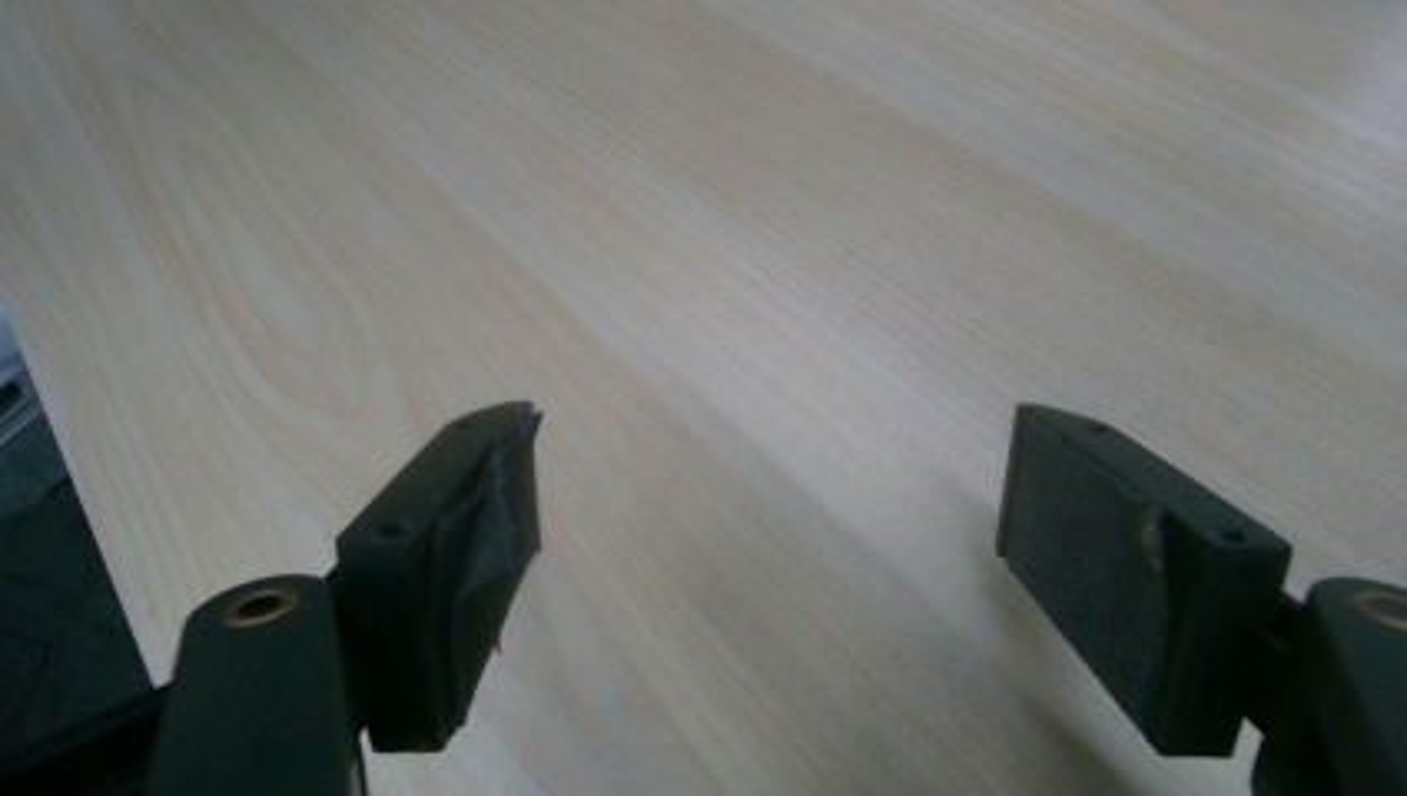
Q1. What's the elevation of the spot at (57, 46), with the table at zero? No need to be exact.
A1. It's 0.00 meters up.

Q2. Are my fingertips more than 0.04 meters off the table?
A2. No.

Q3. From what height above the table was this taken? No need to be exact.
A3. It's 0.13 meters up.

